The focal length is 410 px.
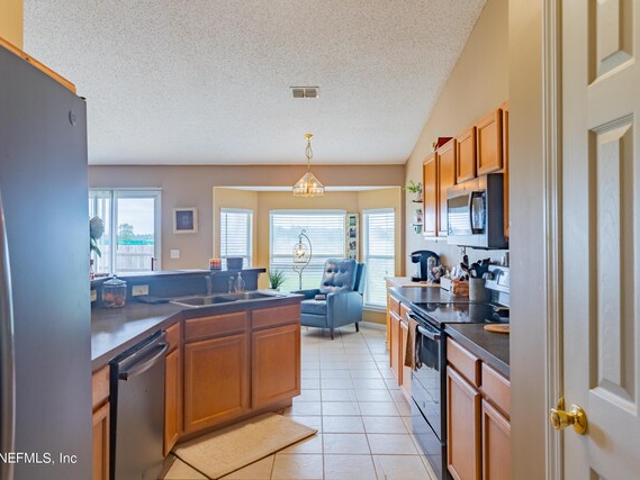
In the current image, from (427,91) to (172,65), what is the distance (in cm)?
246

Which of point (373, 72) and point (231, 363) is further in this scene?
point (373, 72)

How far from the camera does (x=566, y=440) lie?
3.32ft

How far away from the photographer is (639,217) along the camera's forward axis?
792 millimetres

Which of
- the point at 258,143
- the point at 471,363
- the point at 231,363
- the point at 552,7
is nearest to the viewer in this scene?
the point at 552,7

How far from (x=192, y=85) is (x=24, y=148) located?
137 inches

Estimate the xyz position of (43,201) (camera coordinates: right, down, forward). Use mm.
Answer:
(-601, -83, 873)

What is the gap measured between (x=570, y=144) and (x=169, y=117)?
4.41 m

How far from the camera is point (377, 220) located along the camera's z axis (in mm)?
6463

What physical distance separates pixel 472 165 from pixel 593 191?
1.67 metres

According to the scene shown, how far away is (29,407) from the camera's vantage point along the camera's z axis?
2.68ft

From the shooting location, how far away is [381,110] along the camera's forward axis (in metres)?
4.50

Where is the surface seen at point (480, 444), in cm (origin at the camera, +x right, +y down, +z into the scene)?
(68, 86, 173)

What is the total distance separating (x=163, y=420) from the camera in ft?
7.46

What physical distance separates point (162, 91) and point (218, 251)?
2.59m

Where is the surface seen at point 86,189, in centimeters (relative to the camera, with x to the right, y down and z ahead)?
(-63, -14, 109)

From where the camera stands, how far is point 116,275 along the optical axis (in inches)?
114

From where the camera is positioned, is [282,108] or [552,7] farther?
[282,108]

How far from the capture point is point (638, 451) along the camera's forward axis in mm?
783

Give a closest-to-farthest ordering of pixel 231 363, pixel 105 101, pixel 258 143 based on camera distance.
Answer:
pixel 231 363
pixel 105 101
pixel 258 143

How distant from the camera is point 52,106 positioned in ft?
3.04

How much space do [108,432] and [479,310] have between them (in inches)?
81.7

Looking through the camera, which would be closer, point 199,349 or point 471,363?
point 471,363
